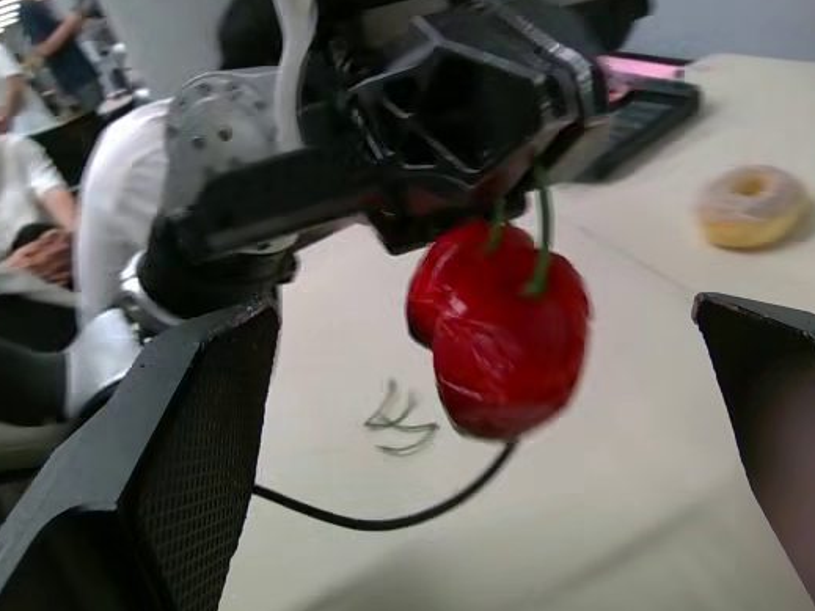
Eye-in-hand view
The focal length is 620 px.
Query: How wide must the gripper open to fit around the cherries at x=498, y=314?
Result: Approximately 27 millimeters.
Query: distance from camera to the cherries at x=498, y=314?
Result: Looks like 94 millimeters.
